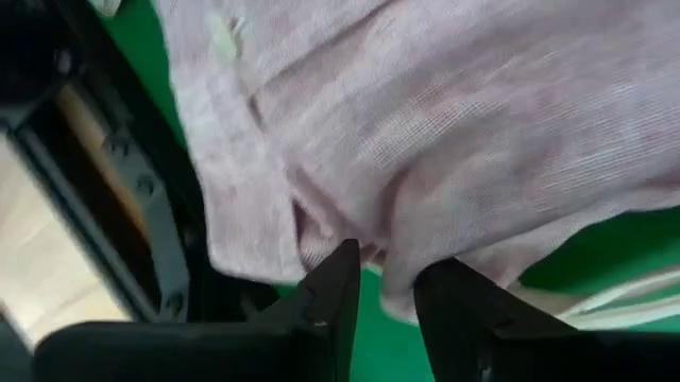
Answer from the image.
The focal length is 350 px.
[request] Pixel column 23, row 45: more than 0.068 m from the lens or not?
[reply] yes
